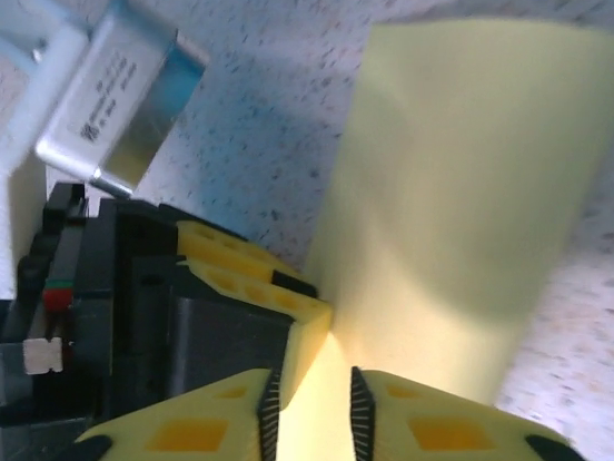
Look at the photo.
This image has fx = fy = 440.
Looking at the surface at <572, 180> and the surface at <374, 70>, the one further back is the surface at <374, 70>.
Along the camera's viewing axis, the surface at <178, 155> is 220 mm out.
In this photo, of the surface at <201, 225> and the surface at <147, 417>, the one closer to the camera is the surface at <147, 417>.
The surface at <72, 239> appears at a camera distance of 125 mm.
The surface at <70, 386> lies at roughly 104 mm from the camera.
